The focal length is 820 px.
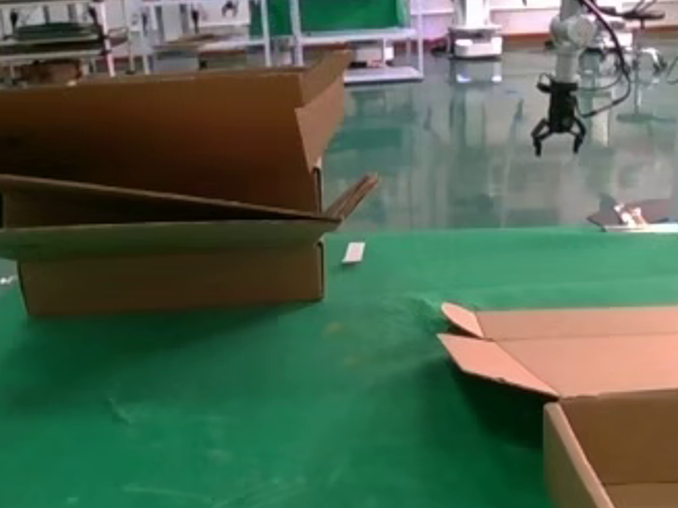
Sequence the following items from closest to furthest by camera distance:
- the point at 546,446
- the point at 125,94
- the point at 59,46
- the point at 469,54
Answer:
the point at 546,446
the point at 125,94
the point at 59,46
the point at 469,54

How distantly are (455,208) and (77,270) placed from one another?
2.71m

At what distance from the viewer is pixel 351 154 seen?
4.00 meters

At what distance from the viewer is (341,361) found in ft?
1.86

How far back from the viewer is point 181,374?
560 millimetres

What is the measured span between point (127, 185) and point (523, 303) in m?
0.34

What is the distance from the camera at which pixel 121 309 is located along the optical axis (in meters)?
0.65

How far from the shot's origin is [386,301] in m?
0.65

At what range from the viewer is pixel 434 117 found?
4579mm

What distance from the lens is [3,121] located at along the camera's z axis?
0.62 m

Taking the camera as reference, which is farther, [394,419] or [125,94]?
[125,94]

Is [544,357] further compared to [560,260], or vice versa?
[560,260]

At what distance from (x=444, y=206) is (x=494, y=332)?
2.73 meters

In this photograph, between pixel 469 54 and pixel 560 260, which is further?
pixel 469 54

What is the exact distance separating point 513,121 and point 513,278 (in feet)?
12.84

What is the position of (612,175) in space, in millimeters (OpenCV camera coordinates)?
(1195, -345, 3547)

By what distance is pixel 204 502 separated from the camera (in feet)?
1.42

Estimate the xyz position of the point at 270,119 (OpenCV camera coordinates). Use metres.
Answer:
(-0.052, -0.103, 0.623)

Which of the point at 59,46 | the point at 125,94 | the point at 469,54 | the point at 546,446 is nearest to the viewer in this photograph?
the point at 546,446

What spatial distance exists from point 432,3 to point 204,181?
18.012 feet

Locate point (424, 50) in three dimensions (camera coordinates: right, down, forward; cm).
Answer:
(62.1, -148.7, 593.6)

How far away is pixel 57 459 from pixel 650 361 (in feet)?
1.15

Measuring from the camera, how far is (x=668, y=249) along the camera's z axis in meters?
0.73
